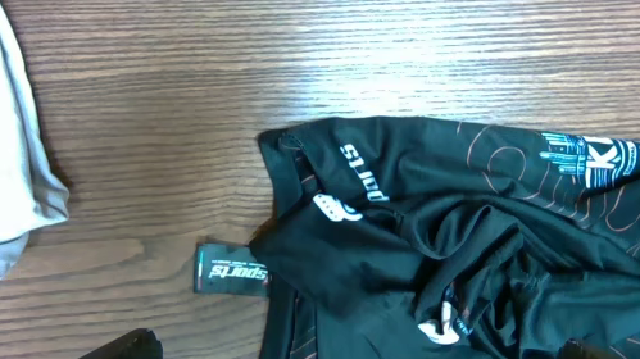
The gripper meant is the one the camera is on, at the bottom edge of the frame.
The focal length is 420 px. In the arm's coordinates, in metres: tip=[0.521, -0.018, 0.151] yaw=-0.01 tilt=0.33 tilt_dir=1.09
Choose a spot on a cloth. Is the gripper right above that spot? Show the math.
Cloth: pixel (7, 191)
Going straight down, the gripper lands at: (318, 225)
Gap right in the image ~ -0.143 m
Gap up in the image ~ 0.023 m
Image right, in the arm's axes = (cos(yaw), sin(yaw)) = (cos(-0.01), sin(-0.01)) = (1.000, -0.010)
Image up, in the arm's axes = (-sin(yaw), cos(yaw)) = (0.010, 1.000)
Move = gap right * image right + gap up * image up = -0.143 * (1.000, -0.010) + 0.023 * (0.010, 1.000) = (-0.143, 0.024) m
New position = tip + move = (0.521, -0.018) + (-0.143, 0.024) = (0.378, 0.006) m
Distance to move = sqrt((-0.143)**2 + 0.024**2) = 0.145 m
Lined up (within 0.02 m)? 0.145 >= 0.02, so no
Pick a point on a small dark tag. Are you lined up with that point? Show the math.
Small dark tag: pixel (232, 275)
Going straight down, the gripper lands at: (318, 225)
Gap right in the image ~ -0.049 m
Gap up in the image ~ -0.031 m
Image right, in the arm's axes = (cos(yaw), sin(yaw)) = (cos(-0.01), sin(-0.01)) = (1.000, -0.010)
Image up, in the arm's axes = (-sin(yaw), cos(yaw)) = (0.010, 1.000)
Move = gap right * image right + gap up * image up = -0.049 * (1.000, -0.010) + (-0.031) * (0.010, 1.000) = (-0.049, -0.031) m
New position = tip + move = (0.521, -0.018) + (-0.049, -0.031) = (0.472, -0.049) m
Distance to move = sqrt((-0.049)**2 + (-0.031)**2) = 0.058 m
Lined up (within 0.02 m)? 0.058 >= 0.02, so no
